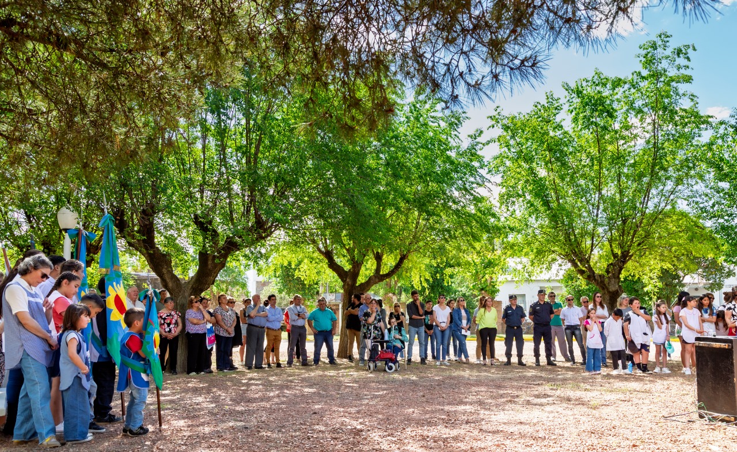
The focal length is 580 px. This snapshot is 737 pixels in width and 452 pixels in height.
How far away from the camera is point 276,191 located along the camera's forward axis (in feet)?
45.2

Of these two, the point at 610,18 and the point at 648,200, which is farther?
the point at 648,200

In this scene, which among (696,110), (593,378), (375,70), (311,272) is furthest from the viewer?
(311,272)

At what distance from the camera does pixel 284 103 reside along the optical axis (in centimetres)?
771

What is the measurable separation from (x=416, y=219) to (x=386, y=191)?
3049mm

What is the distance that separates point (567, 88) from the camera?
1909 centimetres

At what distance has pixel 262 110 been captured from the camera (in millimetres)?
13805

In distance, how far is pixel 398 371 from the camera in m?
13.9

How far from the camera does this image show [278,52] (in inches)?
256

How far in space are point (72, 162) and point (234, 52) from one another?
2904mm

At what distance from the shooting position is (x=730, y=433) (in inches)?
251

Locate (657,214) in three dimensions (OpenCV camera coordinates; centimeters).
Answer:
(898, -37, 1803)

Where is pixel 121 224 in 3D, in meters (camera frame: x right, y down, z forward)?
(-5.72, -0.03, 13.41)

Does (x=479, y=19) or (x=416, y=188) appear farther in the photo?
(x=416, y=188)

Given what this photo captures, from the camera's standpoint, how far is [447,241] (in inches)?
720

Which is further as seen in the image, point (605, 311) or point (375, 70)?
point (605, 311)

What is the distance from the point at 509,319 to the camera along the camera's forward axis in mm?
15883

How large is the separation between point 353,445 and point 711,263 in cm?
4501

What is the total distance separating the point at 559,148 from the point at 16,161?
15277 millimetres

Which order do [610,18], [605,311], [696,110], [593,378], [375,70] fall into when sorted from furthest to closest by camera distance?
[696,110] → [605,311] → [593,378] → [375,70] → [610,18]

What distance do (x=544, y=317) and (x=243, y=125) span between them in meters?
9.28

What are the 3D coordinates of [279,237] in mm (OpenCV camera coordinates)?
(-2456, 326, 16000)

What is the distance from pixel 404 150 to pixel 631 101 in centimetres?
754
